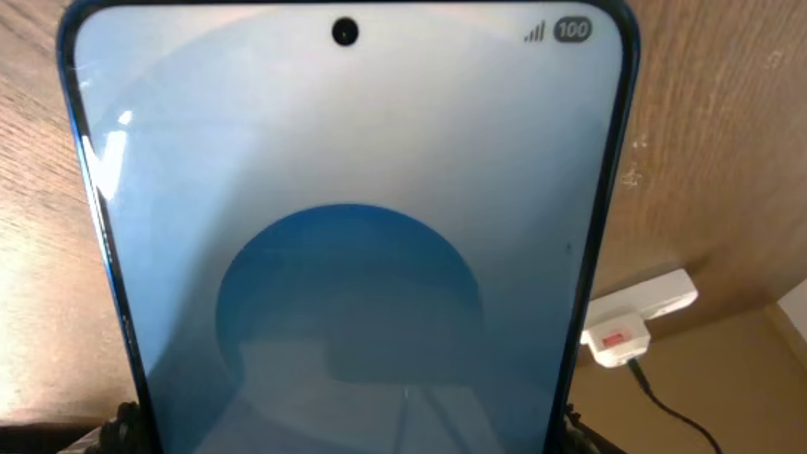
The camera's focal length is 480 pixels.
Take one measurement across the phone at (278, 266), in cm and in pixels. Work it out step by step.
Physical size ≈ 7.7 cm
Edge pixels: (107, 266), (594, 266)
Size in the image = 594 - 107 = 487 px
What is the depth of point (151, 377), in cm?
8.3
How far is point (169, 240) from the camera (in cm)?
7.3
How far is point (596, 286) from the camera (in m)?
0.420
